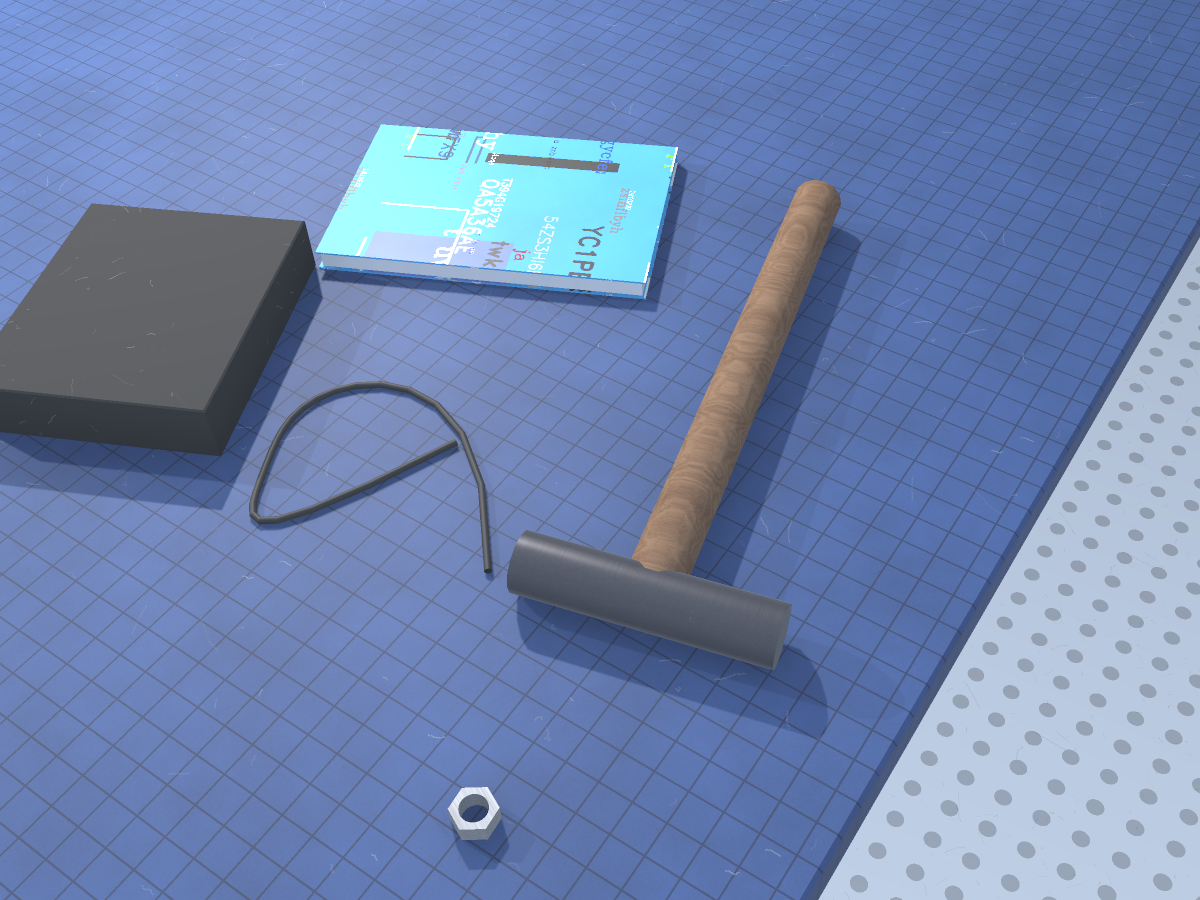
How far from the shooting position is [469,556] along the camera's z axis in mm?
541

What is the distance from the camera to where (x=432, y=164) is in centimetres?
71.5

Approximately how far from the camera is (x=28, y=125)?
2.539ft

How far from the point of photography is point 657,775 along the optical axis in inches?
18.50

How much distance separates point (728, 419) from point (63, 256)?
34.4 cm

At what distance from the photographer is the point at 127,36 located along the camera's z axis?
0.842 metres

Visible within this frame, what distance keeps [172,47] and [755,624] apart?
58.3 centimetres

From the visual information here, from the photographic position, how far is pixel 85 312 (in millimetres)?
609

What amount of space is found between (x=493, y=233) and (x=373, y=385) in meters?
0.116

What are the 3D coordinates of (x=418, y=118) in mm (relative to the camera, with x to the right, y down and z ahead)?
(-109, -198, 766)

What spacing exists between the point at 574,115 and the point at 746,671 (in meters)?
0.396

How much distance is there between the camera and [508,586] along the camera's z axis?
0.513m

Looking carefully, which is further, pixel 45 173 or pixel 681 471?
pixel 45 173

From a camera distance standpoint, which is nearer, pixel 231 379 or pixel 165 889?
pixel 165 889

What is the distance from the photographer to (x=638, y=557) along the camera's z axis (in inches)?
20.04

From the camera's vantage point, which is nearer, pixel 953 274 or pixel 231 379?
pixel 231 379

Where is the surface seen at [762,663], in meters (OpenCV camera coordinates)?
(0.062, 0.081, 0.488)
